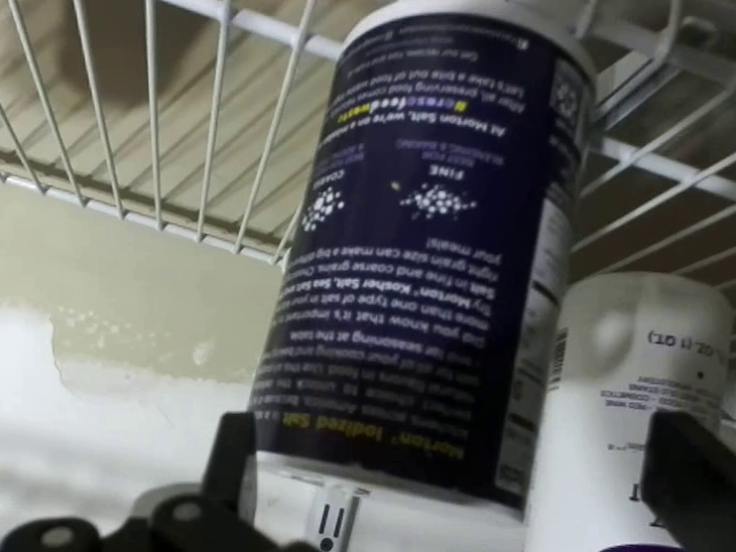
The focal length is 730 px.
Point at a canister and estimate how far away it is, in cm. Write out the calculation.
Pixel: (431, 243)
Edge pixels: (300, 210), (565, 268)
Apparent size = sqrt((565 - 300)^2 + (268 - 210)^2) = 271 px
Physical size: about 7.7 cm
Distance = focal length * physical size / apparent size = 730 * 7.7 / 271 = 20.7 cm
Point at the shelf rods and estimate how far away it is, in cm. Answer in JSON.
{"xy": [233, 19], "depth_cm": 23.9}
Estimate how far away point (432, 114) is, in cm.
19.8
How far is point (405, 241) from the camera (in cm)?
19.0
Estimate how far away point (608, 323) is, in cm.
34.6
